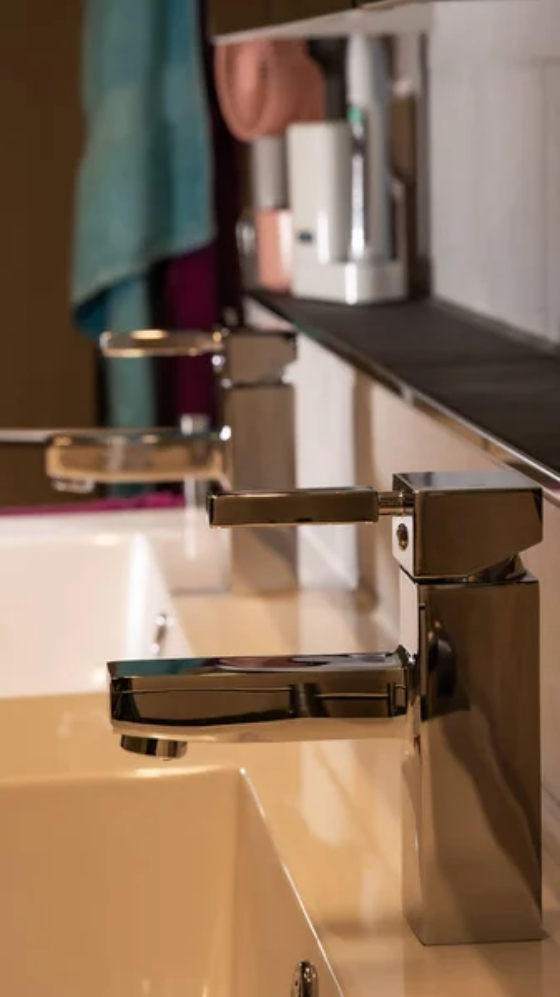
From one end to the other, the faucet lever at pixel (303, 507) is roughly 68 mm.
